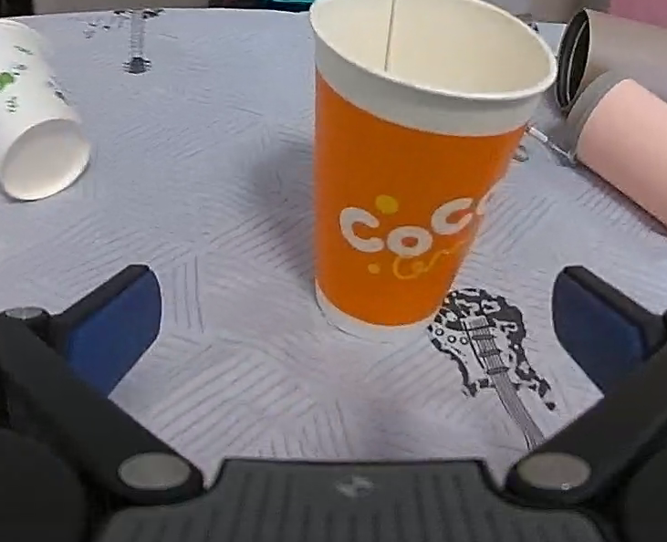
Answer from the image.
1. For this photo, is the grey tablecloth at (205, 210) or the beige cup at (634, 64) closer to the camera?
The grey tablecloth.
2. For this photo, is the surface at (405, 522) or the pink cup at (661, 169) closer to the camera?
The surface at (405, 522).
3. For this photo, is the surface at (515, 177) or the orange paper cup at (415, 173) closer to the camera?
The orange paper cup at (415, 173).
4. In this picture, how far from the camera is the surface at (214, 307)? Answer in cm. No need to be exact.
Approx. 30 cm.
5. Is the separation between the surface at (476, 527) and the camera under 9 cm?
Yes.
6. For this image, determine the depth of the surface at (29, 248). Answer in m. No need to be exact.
Approx. 0.31 m.
